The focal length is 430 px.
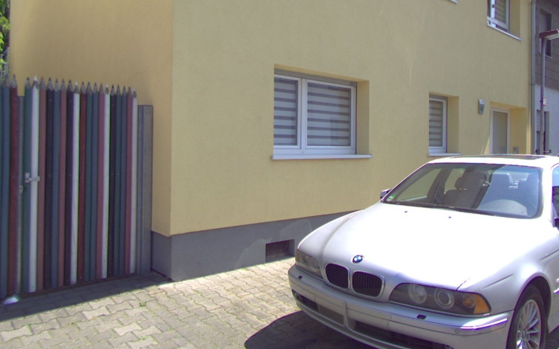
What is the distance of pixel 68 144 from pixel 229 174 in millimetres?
1732

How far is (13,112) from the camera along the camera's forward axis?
3.84m

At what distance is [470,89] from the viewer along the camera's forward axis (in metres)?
8.94

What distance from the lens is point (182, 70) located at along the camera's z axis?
4.49 meters

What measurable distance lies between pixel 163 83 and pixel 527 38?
403 inches

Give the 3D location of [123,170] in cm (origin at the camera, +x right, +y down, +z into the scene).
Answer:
(-168, -5, 456)

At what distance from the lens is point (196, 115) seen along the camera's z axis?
462 cm

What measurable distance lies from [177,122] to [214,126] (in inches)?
18.3

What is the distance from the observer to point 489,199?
512cm

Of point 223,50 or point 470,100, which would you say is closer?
point 223,50

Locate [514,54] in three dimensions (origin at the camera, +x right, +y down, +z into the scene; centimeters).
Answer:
(580, -285, 1046)

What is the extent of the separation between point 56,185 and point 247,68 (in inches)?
95.3

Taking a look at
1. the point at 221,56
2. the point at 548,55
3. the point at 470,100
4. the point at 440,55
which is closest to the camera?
the point at 221,56

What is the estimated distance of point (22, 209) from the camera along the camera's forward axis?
398 cm

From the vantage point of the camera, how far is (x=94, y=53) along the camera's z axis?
20.6 ft

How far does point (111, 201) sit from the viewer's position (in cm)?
452

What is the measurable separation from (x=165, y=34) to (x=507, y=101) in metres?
8.76

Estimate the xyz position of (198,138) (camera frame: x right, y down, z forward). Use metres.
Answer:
(-0.90, -0.38, 4.67)

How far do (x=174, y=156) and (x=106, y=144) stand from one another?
2.36ft

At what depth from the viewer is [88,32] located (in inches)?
255

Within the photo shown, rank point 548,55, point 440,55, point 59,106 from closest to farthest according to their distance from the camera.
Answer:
point 59,106 < point 440,55 < point 548,55

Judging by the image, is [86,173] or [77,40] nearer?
[86,173]
